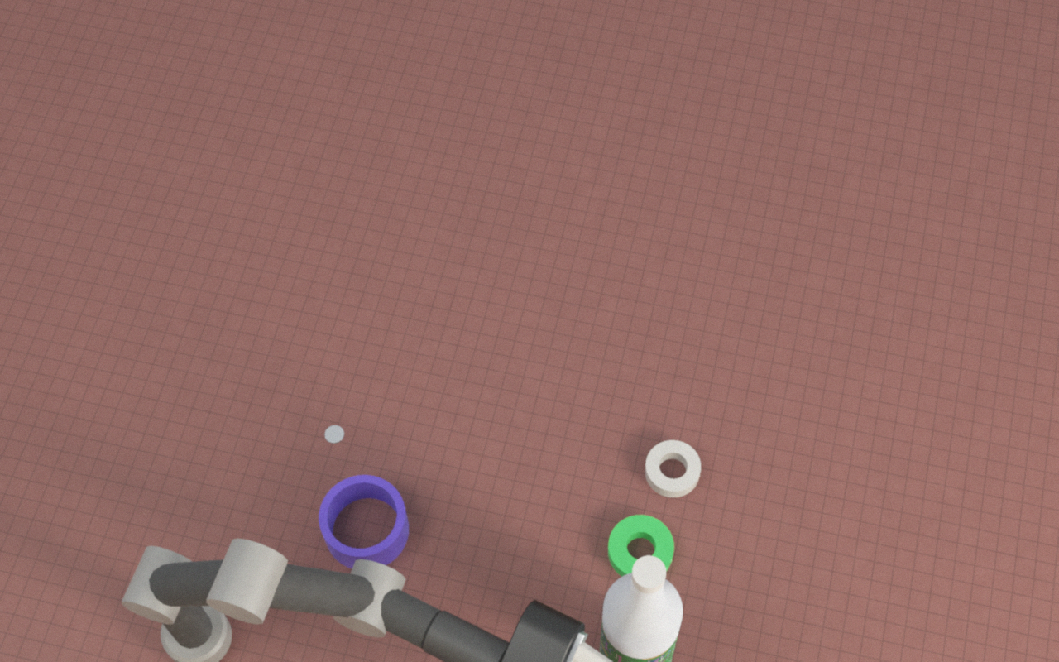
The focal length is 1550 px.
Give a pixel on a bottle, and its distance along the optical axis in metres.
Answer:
(641, 616), 1.434 metres

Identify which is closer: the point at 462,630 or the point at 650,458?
the point at 462,630

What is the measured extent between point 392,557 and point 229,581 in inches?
14.42

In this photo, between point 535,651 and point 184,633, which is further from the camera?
point 184,633

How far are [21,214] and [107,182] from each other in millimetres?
111

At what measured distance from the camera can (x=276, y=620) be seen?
1.673m

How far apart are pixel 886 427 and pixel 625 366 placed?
1.001 feet

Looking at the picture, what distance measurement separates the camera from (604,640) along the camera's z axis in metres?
1.528

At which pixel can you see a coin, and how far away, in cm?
[334,434], 176.9 cm

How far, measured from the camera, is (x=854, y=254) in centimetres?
186.8

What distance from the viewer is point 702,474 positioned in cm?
174.2

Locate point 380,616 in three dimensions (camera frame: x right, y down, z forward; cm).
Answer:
(-14.3, 27.4, 148.0)

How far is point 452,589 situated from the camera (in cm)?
168.6

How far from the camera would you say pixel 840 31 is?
202.0cm

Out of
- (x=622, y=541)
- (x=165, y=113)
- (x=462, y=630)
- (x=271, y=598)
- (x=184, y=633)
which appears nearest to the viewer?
(x=271, y=598)

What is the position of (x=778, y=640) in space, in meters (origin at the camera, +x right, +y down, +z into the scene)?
(0.267, 0.331, 1.655)

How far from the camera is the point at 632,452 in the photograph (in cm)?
175.6

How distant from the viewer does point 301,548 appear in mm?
1710

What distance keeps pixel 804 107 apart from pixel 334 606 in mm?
922
